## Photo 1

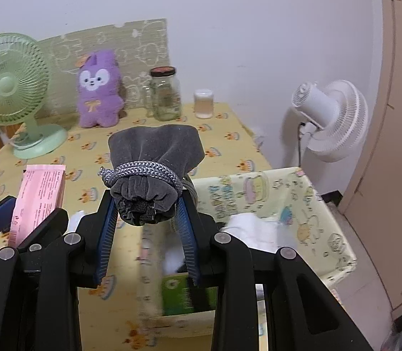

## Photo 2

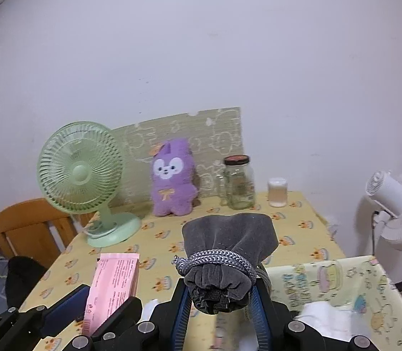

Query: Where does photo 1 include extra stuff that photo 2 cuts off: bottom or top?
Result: Bottom
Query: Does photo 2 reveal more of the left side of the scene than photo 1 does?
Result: Yes
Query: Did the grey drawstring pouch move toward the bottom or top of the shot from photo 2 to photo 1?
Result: Top
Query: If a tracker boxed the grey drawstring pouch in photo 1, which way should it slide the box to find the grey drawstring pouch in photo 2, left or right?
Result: Right
